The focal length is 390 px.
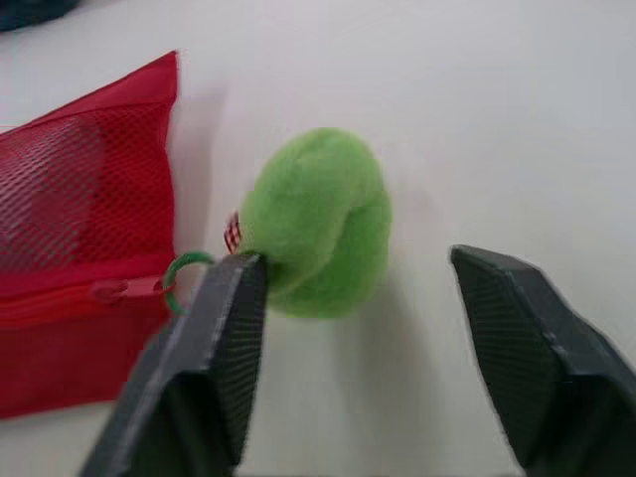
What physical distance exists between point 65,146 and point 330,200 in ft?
0.517

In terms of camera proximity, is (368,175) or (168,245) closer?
(368,175)

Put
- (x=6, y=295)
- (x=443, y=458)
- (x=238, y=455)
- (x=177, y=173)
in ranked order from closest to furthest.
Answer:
(x=238, y=455)
(x=443, y=458)
(x=6, y=295)
(x=177, y=173)

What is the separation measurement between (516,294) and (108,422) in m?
0.071

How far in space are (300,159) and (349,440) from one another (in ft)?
0.248

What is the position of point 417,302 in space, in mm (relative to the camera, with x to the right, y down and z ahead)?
(31, 20, 121)

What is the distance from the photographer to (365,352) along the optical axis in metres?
0.117

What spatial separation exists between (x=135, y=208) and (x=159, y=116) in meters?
0.059

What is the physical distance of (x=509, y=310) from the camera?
72 mm

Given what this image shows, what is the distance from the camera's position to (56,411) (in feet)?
0.435

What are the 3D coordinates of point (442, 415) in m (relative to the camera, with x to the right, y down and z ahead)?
(0.033, 0.046, 0.100)

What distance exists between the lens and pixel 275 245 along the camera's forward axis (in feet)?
0.325

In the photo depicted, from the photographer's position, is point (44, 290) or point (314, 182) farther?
point (44, 290)

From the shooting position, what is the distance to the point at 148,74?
21.7cm

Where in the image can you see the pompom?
[316, 224]

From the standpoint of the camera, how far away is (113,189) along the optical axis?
18.0 centimetres

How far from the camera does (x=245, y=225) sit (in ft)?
0.343

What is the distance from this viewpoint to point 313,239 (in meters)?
0.099
